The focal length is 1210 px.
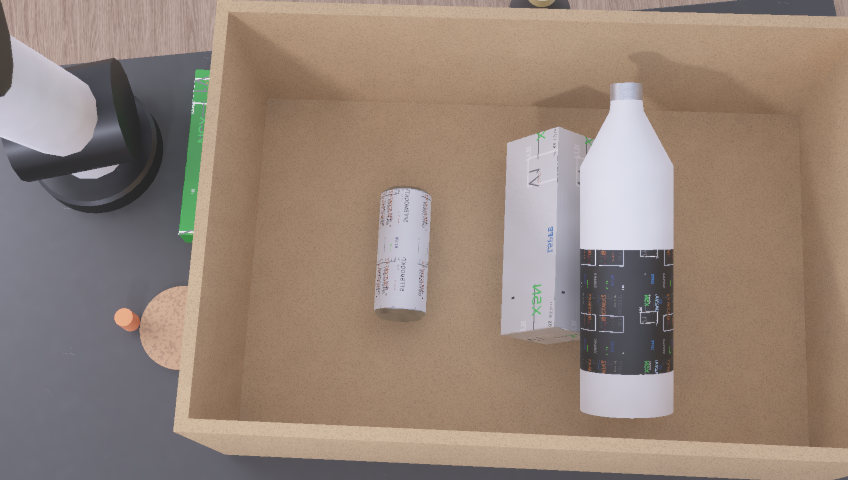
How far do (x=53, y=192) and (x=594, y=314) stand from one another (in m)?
0.585

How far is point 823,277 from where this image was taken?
1183 mm

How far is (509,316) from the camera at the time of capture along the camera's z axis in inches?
47.49

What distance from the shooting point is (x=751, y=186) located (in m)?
1.285

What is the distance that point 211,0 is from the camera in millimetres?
2188

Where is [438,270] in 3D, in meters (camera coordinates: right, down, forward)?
(0.015, 0.032, 1.276)

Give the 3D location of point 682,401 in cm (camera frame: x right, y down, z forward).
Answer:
(26.2, 16.4, 123.0)

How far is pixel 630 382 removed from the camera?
111.4 cm

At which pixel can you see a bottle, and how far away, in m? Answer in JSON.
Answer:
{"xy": [626, 266], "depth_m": 1.112}

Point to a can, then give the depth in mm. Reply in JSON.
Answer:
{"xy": [402, 254], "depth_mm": 1227}

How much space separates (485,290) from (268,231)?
0.788ft

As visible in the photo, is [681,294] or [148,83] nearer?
[681,294]

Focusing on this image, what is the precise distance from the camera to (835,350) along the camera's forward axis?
1134 mm

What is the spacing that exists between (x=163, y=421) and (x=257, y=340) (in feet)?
0.415

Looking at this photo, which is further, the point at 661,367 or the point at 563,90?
the point at 563,90

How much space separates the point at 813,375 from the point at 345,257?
19.34 inches

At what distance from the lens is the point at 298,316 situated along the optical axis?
1.269m

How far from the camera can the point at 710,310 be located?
4.110 feet

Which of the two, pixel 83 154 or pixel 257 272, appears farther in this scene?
pixel 257 272
